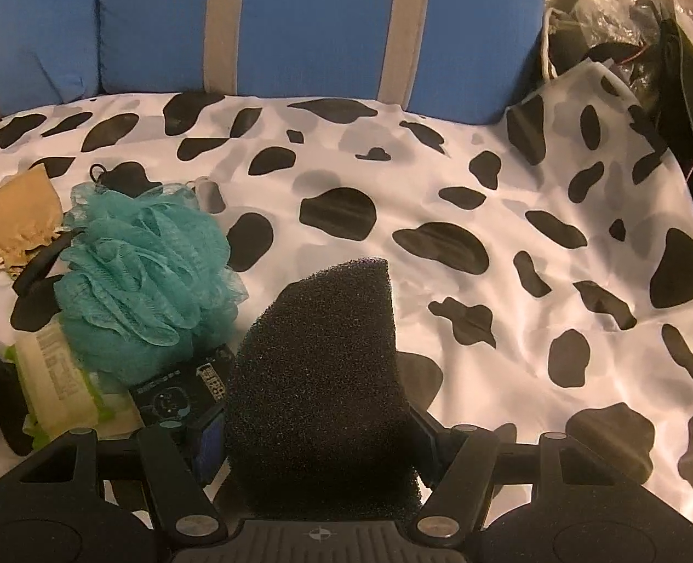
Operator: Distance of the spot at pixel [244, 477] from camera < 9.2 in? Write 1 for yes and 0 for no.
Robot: 1
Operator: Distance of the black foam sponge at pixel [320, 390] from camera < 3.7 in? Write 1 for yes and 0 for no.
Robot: 0
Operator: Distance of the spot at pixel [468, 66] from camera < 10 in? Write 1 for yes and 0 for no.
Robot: 0
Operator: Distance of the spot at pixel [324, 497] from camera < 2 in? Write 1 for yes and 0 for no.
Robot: 0
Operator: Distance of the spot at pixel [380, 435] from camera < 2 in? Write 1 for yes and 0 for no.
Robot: 0
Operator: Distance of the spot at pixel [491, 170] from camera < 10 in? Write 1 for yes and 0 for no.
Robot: 0
